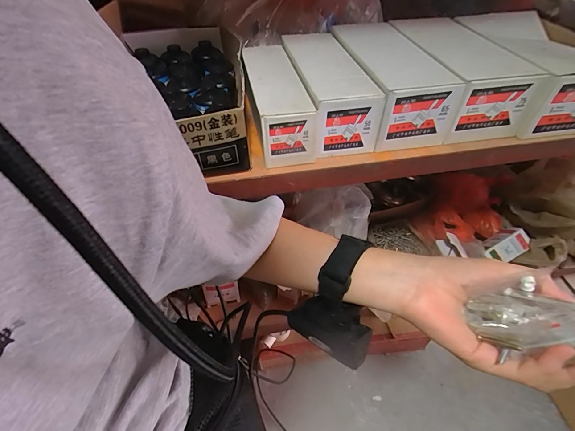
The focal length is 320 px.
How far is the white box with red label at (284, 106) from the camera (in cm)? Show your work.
Opposite edges: (267, 45), (297, 164)
Physical size ≈ 16.4 cm
Size in pixels = √((297 − 267)² + (164 − 45)²) = 123 px
Distance = focal length × physical size ÷ size in pixels = 320 × 16.4 ÷ 123 = 42.7 cm
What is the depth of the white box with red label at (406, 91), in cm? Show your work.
Opposite edges: (332, 27), (441, 143)
Physical size ≈ 22.6 cm
Size in pixels = √((441 − 332)² + (143 − 27)²) = 159 px
Distance = focal length × physical size ÷ size in pixels = 320 × 22.6 ÷ 159 = 45.5 cm
